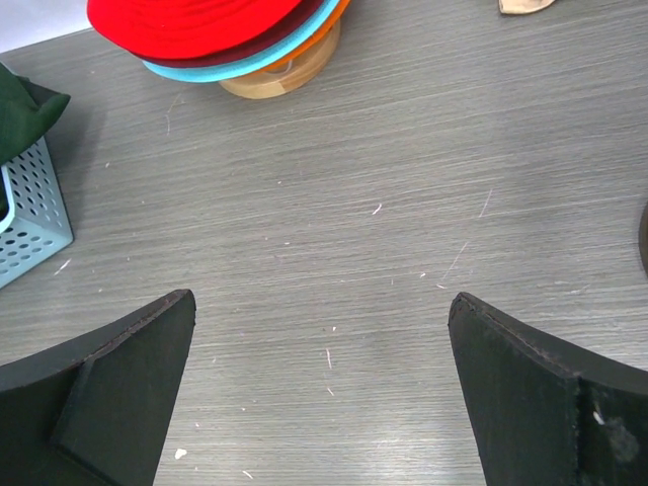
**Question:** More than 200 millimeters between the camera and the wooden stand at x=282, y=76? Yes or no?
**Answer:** Yes.

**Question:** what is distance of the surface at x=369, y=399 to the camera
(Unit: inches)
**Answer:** 13.6 inches.

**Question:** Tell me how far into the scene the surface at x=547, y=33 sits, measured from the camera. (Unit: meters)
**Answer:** Somewhere near 0.402 meters.

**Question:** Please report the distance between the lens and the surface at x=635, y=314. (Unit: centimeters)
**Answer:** The depth is 31.5 centimeters.

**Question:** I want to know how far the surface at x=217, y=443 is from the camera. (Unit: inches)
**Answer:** The surface at x=217, y=443 sits about 14.4 inches away.

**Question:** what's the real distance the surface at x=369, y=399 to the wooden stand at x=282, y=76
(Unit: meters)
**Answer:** Best guess: 0.311 meters.

